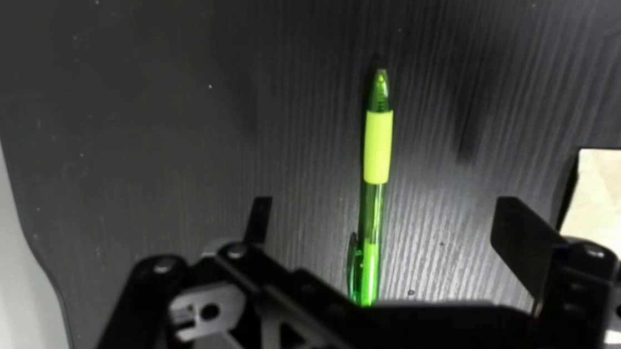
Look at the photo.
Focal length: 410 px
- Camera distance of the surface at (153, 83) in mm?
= 172
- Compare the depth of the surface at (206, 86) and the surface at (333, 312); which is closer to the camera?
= surface at (333, 312)
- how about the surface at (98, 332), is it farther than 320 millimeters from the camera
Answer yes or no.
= no
